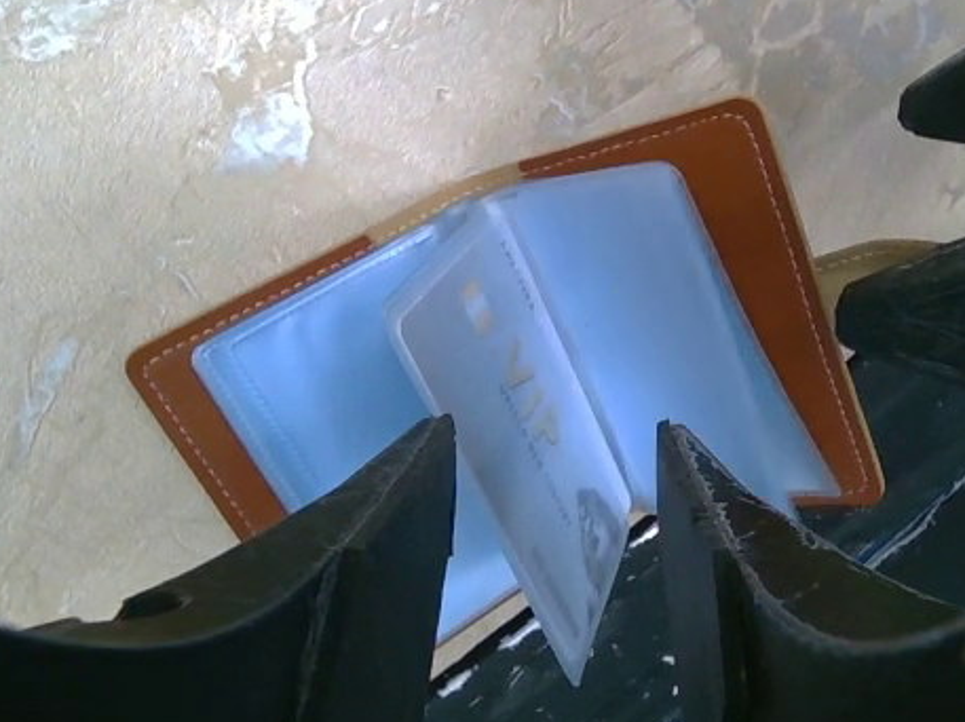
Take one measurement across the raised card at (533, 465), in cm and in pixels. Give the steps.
Real size ≈ 8.9 cm
Endpoints: (440, 253), (600, 616)
Size in pixels = √((600 − 440)² + (616 − 253)²) = 397 px
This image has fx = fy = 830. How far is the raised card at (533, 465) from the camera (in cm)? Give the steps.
Distance from the camera = focal length × real size / size in pixels = 830 × 8.9 / 397 = 18.6 cm
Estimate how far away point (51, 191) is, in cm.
16.3
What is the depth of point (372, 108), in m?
0.186
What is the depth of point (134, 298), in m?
0.173
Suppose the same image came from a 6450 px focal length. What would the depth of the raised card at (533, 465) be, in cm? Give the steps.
Distance from the camera = focal length × real size / size in pixels = 6450 × 8.9 / 397 = 144.6 cm
